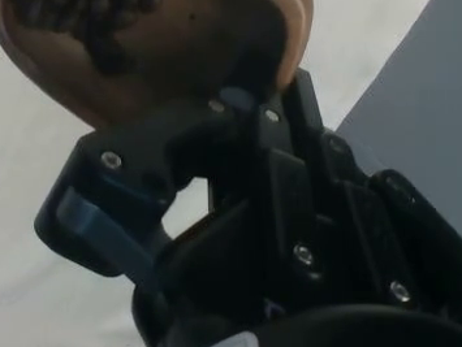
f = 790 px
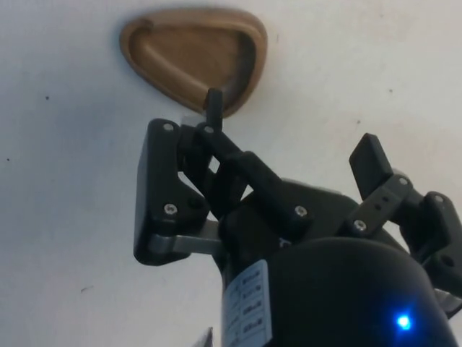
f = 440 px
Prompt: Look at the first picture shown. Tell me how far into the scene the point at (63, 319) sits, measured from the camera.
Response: 70 cm.

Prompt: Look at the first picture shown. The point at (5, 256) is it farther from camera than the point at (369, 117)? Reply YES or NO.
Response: NO.

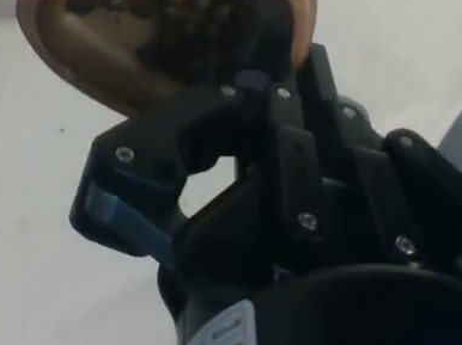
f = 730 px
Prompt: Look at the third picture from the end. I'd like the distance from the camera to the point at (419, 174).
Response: 134 cm.

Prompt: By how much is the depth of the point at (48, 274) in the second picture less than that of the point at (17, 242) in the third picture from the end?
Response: 12 cm.

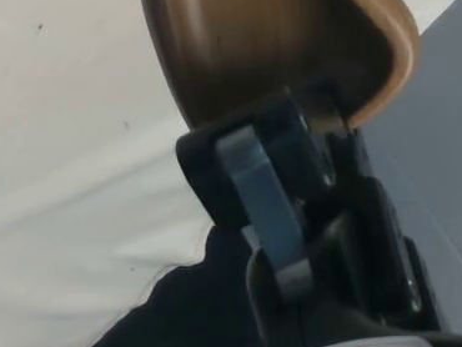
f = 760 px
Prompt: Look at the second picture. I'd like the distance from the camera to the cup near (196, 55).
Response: 31 cm.

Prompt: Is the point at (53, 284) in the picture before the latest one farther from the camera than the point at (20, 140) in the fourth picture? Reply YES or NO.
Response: YES.

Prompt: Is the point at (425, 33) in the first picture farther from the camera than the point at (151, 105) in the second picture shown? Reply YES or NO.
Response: YES.

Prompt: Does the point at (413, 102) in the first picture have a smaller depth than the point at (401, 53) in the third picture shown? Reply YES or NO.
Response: NO.

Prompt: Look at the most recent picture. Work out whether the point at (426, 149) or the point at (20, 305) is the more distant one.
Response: The point at (426, 149).

